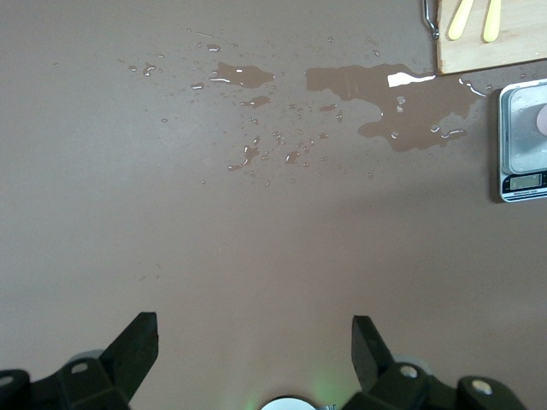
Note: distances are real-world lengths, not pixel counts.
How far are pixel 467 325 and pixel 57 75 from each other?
0.905 m

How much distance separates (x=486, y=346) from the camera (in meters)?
0.676

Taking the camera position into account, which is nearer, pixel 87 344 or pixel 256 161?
pixel 256 161

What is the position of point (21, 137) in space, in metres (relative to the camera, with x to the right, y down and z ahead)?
(-0.461, -0.130, 0.594)

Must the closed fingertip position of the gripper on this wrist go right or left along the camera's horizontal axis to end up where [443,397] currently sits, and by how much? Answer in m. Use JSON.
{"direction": "right", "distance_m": 0.061}

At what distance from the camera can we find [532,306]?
0.656 meters

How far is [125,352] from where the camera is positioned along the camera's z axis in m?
0.117

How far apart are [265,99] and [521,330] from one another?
0.685 metres

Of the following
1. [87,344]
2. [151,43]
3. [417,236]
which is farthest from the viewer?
[87,344]

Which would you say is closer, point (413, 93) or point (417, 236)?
point (413, 93)

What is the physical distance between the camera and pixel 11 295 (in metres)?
0.663

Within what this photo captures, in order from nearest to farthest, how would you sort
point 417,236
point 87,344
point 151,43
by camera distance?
1. point 151,43
2. point 417,236
3. point 87,344

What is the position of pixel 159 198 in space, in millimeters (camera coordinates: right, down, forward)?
(-218, -19, 618)

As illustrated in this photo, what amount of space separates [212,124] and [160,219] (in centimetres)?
20.5

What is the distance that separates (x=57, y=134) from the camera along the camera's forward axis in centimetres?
59.3

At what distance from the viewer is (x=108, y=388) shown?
0.091 m

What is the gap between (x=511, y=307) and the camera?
2.155ft

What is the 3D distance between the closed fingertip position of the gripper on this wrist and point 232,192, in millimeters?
464

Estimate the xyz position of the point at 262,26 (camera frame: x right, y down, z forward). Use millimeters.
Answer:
(-22, -305, 552)

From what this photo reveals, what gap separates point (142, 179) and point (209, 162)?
0.130 meters

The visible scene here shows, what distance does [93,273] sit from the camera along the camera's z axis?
0.652 m

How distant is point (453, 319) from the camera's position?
0.664m

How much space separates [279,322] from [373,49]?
53.7 cm

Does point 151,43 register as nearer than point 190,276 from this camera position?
Yes

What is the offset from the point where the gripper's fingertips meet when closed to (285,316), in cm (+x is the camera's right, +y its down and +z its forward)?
(2.8, 15.5, 50.3)

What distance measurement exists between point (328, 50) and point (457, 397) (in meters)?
0.564

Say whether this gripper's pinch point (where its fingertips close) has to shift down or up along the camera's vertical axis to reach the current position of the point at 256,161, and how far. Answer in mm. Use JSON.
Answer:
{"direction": "up", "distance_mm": 147}
